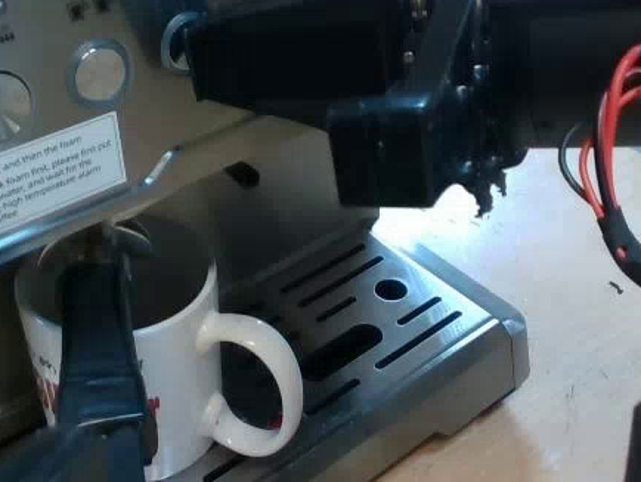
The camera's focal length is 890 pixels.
**Question:** How far back from the lens is the spot at (x=24, y=302)?
(A) 35.3 centimeters
(B) 23.9 centimeters
(C) 16.2 centimeters
(D) 11.0 centimeters
**Answer:** A

**Question:** Give me the depth of the spot at (x=160, y=296).
(A) 52.4 centimeters
(B) 36.3 centimeters
**Answer:** B

**Question:** How much further from the camera does the spot at (x=386, y=308) appear to be than the spot at (x=594, y=126)?
(A) 30.8 centimeters
(B) 15.6 centimeters
(C) 7.9 centimeters
**Answer:** A

